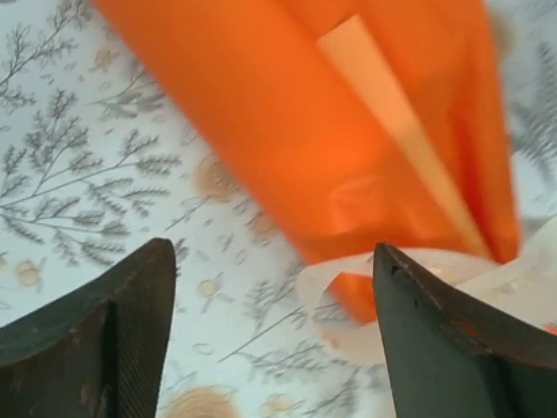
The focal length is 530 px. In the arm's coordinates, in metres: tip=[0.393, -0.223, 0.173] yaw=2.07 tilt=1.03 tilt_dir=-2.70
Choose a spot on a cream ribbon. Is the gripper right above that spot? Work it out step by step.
Cream ribbon: pixel (530, 288)
Spot straight below the gripper: (247, 261)
Offset right in the image ≈ 0.139 m
Offset up in the image ≈ -0.014 m
Image right, in the arm's axes = (cos(yaw), sin(yaw)) = (cos(2.07), sin(2.07)) = (-0.479, 0.878)
Image up, in the arm's axes = (-sin(yaw), cos(yaw)) = (-0.878, -0.479)
Move = offset right · image right + offset up · image up = 0.139 · (-0.479, 0.878) + (-0.014) · (-0.878, -0.479) = (-0.054, 0.129) m
Target = tip + move = (0.393, -0.223) + (-0.054, 0.129) = (0.339, -0.094) m
Length of the move = √((-0.054)² + 0.129²) = 0.140 m
Lined up (within 0.02 m)? 0.140 ≥ 0.02, so no
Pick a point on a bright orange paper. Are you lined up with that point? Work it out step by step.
Bright orange paper: pixel (226, 41)
Spot straight below the gripper: (247, 261)
Offset right in the image ≈ -0.014 m
Offset up in the image ≈ 0.103 m
Image right, in the arm's axes = (cos(yaw), sin(yaw)) = (cos(2.07), sin(2.07)) = (-0.479, 0.878)
Image up, in the arm's axes = (-sin(yaw), cos(yaw)) = (-0.878, -0.479)
Move = offset right · image right + offset up · image up = -0.014 · (-0.479, 0.878) + 0.103 · (-0.878, -0.479) = (-0.084, -0.062) m
Target = tip + move = (0.393, -0.223) + (-0.084, -0.062) = (0.309, -0.285) m
Length of the move = √((-0.084)² + (-0.062)²) = 0.104 m
Lined up (within 0.02 m)? 0.104 ≥ 0.02, so no
